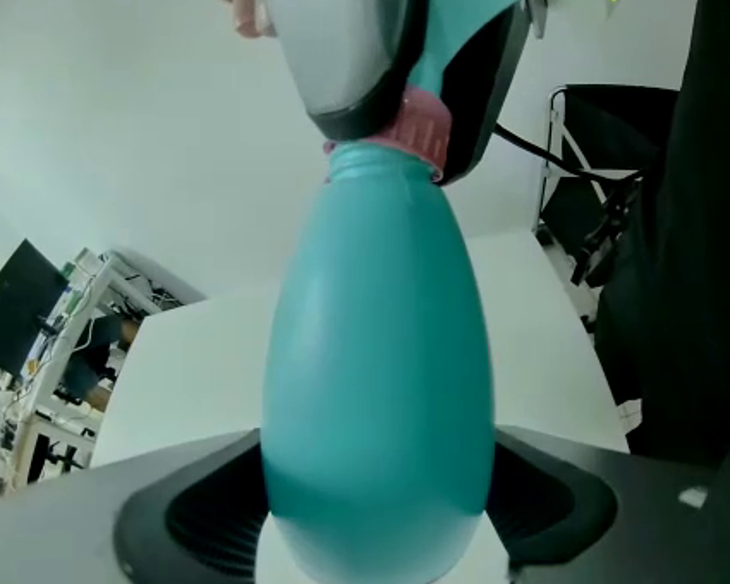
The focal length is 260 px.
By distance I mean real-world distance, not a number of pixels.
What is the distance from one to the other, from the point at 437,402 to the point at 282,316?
4.3 cm

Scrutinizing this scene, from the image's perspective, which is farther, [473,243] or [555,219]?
[555,219]

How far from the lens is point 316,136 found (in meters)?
0.836

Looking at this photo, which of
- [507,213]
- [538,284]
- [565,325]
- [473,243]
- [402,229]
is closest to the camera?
[402,229]

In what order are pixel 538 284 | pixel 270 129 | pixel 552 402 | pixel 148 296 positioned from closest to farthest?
pixel 552 402, pixel 538 284, pixel 270 129, pixel 148 296

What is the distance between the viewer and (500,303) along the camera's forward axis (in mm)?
276

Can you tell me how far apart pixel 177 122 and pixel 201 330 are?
86.4cm

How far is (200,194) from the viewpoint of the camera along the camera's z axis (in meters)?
0.989

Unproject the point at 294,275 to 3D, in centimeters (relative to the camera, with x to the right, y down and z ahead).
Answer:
(-1.8, -0.4, 6.4)

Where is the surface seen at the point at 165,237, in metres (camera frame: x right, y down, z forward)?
(-1.032, -0.289, 1.157)

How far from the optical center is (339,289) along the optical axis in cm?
5.9

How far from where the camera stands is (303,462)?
0.057 metres

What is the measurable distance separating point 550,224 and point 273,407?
117.9cm

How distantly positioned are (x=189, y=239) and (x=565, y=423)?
4.964ft

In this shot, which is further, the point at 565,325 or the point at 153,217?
the point at 153,217

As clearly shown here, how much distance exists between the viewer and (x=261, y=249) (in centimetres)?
124.5

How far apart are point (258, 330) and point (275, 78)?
80.9 centimetres

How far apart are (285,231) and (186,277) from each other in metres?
0.765

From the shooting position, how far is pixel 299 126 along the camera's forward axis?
0.804m

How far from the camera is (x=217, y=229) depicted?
3.721 feet

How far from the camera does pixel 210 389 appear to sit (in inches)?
13.06

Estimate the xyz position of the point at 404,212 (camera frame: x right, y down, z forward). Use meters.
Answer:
(0.009, -0.018, 0.058)

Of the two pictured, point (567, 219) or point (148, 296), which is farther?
point (148, 296)
